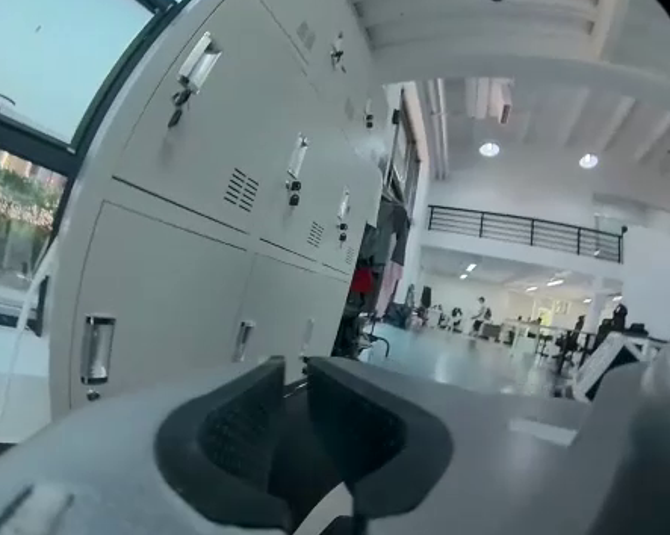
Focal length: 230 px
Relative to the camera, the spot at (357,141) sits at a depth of 0.76 meters.
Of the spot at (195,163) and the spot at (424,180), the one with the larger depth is the spot at (424,180).
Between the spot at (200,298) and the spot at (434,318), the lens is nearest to the spot at (200,298).
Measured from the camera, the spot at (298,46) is 0.39 meters away.
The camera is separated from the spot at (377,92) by 0.85 meters.
